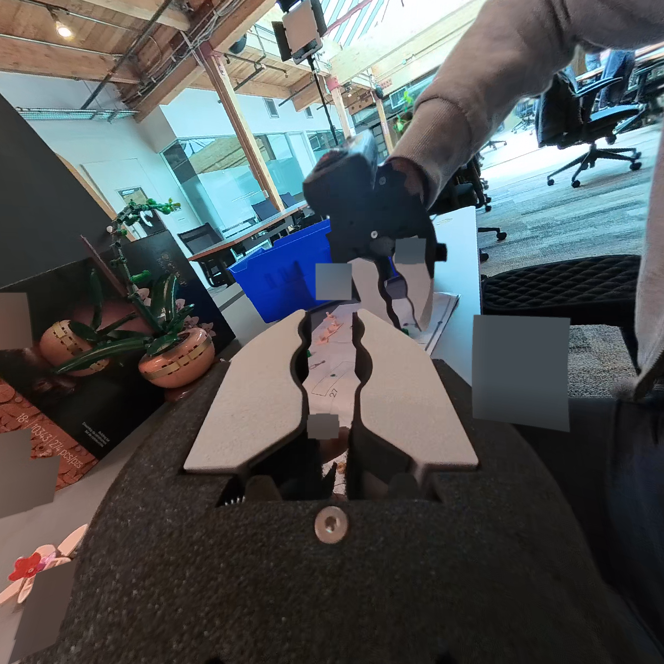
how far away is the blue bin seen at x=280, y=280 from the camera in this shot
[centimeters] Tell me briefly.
Looks like 40.8 cm.

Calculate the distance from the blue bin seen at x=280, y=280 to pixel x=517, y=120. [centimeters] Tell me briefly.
680.4 cm or so.

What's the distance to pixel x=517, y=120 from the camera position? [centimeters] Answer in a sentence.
It's 499.3 cm away.

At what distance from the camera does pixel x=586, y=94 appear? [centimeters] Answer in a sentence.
I'd estimate 232.5 cm.

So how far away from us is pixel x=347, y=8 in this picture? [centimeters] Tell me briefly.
About 439.8 cm.

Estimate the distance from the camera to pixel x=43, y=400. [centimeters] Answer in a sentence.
That's 27.1 cm.

